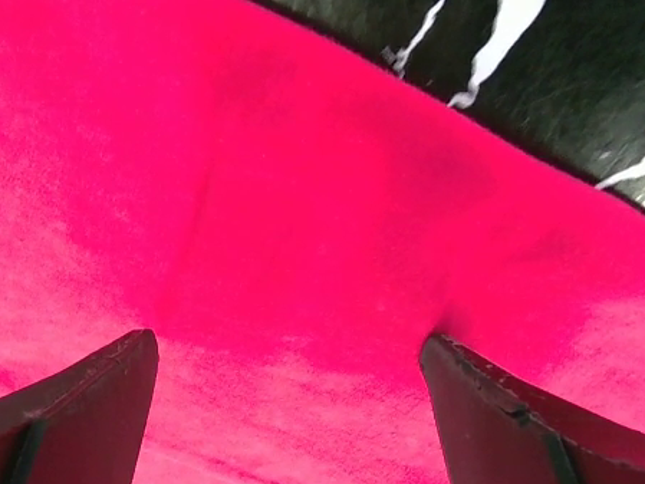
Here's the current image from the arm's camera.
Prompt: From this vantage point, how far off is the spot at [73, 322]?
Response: around 6.1 in

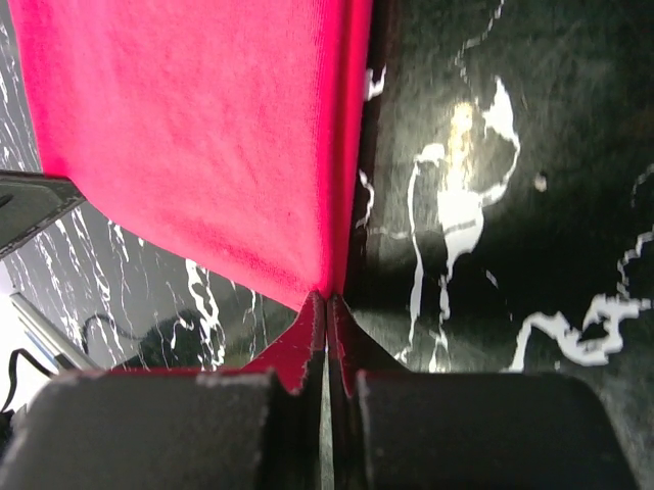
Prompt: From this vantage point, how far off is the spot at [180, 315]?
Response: around 9.9 in

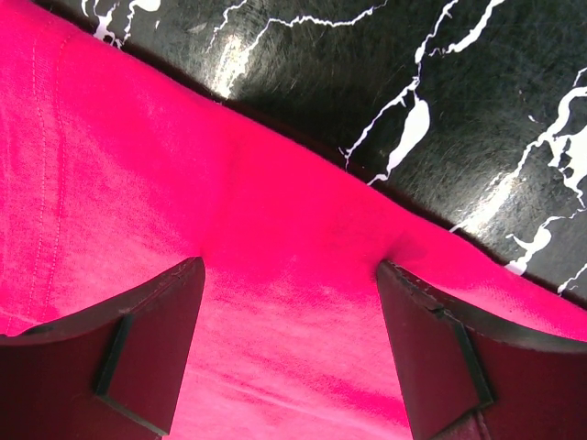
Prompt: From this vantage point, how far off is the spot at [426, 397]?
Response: around 3.8 in

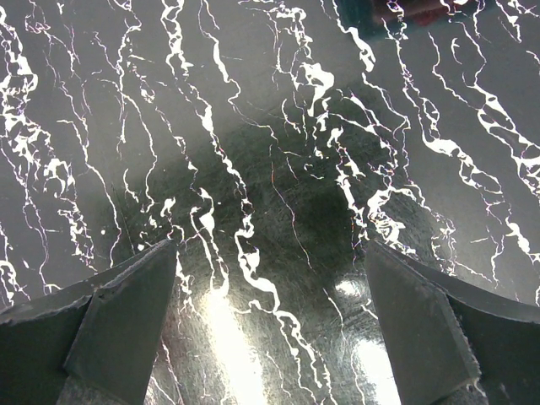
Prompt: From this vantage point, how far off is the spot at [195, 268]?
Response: around 13.5 in

